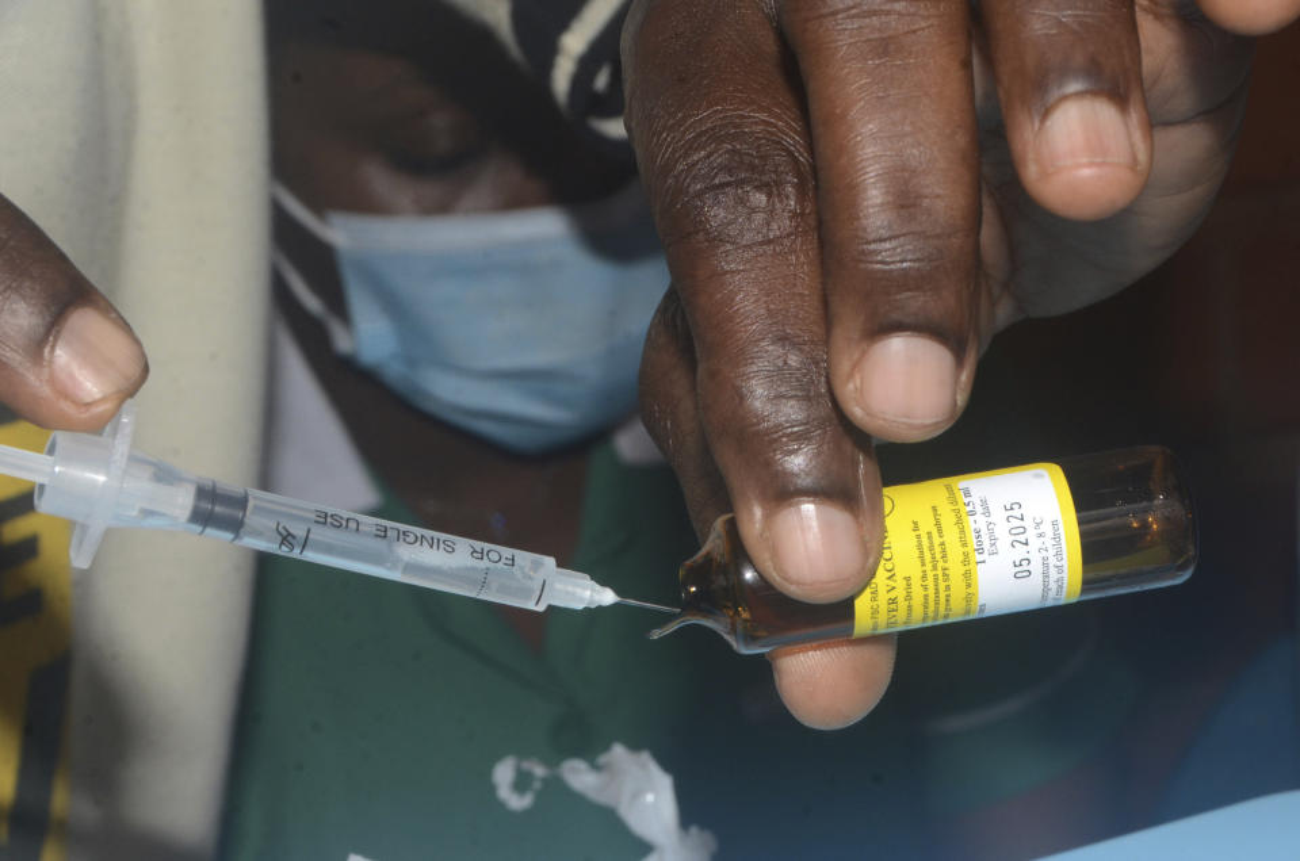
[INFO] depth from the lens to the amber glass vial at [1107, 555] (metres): 0.20
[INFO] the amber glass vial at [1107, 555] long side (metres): 0.07
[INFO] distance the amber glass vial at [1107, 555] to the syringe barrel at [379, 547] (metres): 0.09
